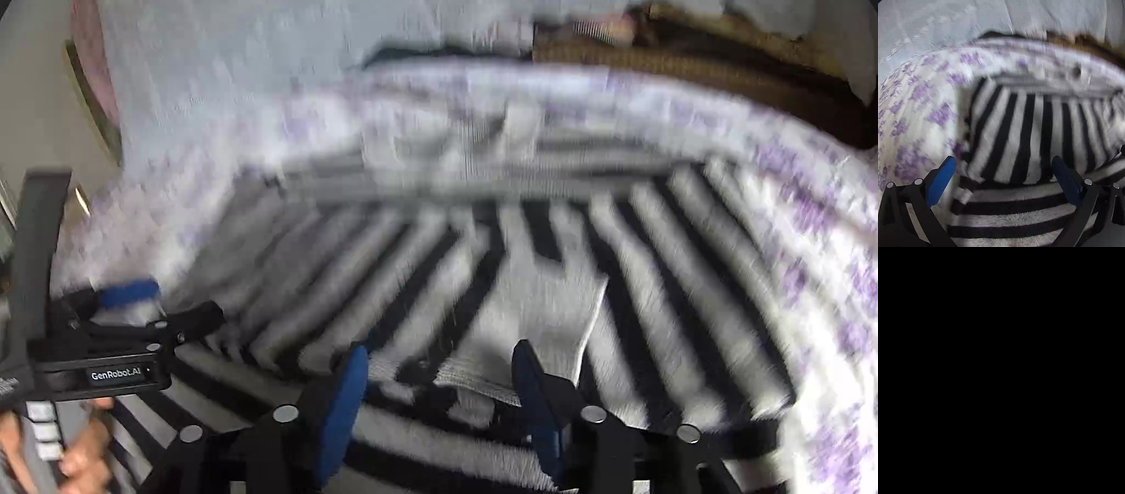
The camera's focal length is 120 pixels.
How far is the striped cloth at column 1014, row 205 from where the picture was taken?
0.090 meters.
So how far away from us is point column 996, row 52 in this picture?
0.291 meters.
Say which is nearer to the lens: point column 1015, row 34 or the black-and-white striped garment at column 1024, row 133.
The black-and-white striped garment at column 1024, row 133.
